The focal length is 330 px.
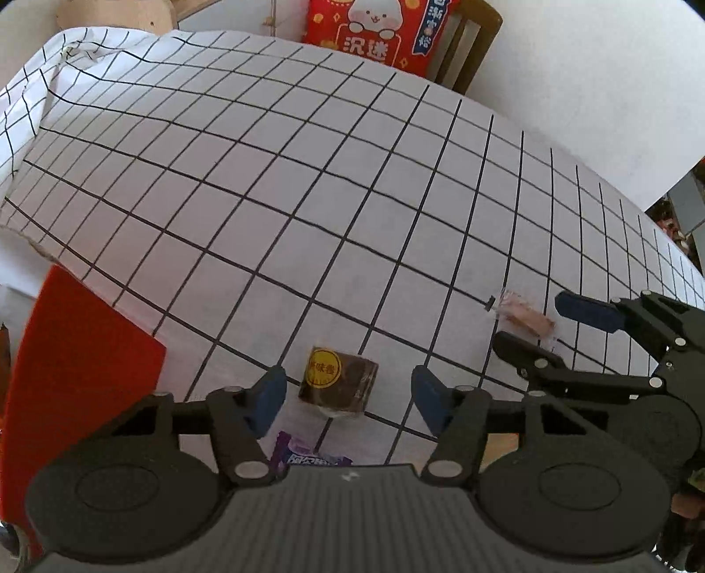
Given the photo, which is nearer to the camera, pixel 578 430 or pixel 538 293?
pixel 578 430

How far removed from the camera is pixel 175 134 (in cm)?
22.8

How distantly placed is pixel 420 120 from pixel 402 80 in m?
0.07

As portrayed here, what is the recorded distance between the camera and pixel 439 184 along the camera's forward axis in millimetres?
240

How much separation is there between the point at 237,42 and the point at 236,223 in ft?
0.92

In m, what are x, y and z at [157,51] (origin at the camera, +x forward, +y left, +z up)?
(0.276, 0.242, 0.305)

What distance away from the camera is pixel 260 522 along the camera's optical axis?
45mm

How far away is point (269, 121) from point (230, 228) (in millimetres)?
110

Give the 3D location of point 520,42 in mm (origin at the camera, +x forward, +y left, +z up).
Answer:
(587, -447, 662)

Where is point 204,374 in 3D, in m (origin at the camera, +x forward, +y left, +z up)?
(0.166, 0.080, -0.044)

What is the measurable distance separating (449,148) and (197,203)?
0.686 feet

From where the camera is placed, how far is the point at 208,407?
3.25 inches

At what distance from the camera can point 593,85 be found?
22.73 inches

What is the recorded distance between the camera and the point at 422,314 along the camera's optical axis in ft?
0.65

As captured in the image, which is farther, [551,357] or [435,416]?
[551,357]

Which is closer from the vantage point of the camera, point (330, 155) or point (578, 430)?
point (578, 430)

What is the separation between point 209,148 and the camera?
22.5cm

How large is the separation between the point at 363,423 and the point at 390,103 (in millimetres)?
271

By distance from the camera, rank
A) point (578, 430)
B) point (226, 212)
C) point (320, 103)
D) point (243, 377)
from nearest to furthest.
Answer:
1. point (578, 430)
2. point (243, 377)
3. point (226, 212)
4. point (320, 103)

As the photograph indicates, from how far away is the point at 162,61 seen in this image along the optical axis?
272 mm

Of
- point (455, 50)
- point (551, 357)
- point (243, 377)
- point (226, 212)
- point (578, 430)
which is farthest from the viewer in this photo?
point (455, 50)

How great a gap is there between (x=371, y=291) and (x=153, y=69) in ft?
1.19

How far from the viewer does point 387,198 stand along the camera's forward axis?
22.7 cm
